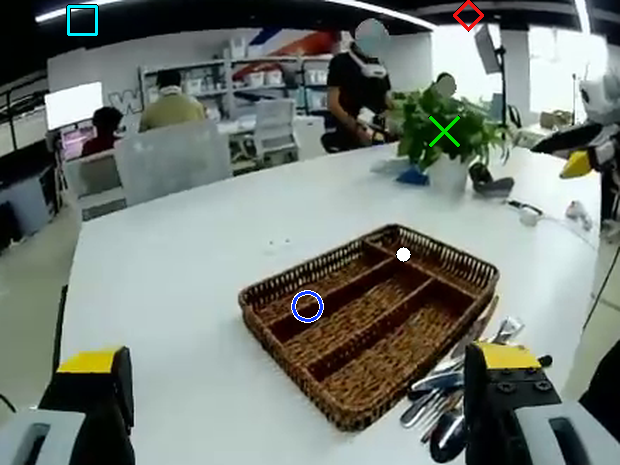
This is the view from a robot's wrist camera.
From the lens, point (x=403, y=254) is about 0.566 m away.
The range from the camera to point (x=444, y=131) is 0.740 m.
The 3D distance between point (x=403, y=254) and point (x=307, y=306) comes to 0.254 m.
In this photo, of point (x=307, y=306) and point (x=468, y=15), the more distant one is point (x=468, y=15).
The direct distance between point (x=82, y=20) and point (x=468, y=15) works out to 6.538 m.
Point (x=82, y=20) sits 2.558 m from the camera.
